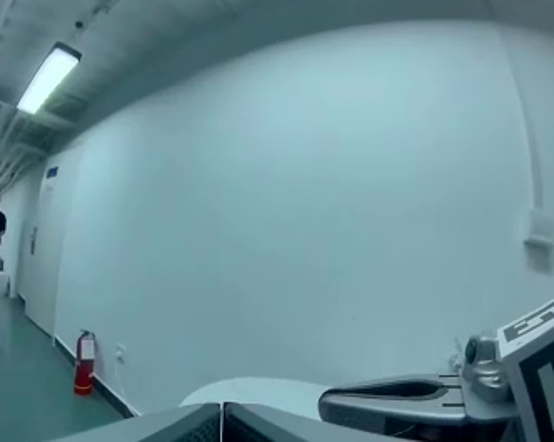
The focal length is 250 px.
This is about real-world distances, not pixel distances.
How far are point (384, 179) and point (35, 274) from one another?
11.744ft

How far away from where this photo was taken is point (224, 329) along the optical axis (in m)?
0.99

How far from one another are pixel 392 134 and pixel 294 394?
0.92m

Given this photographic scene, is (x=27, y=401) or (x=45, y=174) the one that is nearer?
(x=27, y=401)

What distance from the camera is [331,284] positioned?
0.87 meters

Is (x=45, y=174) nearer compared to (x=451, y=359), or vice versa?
(x=451, y=359)

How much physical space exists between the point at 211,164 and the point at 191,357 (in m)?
0.97

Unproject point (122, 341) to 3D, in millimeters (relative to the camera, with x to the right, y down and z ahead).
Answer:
(-956, 733, 1264)

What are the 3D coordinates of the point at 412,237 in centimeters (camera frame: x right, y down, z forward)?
(43.8, 4.0, 80.3)

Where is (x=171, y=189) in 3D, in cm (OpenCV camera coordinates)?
(-58.4, -19.6, 135.9)

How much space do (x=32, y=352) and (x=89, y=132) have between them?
230.0 centimetres

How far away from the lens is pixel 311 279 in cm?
90.4

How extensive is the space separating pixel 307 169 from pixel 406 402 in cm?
94.7

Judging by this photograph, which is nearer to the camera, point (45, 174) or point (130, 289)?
point (130, 289)

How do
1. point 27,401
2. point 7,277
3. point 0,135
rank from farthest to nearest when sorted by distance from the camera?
1. point 7,277
2. point 0,135
3. point 27,401

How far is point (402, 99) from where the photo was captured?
932 millimetres

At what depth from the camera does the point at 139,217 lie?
143.4 centimetres

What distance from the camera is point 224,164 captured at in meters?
1.22

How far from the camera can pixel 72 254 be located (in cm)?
178.8

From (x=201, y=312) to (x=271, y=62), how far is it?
4.248 feet

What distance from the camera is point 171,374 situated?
1.05 m

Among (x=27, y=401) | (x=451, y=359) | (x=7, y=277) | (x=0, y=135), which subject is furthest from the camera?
(x=7, y=277)

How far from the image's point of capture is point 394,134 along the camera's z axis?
2.999 feet
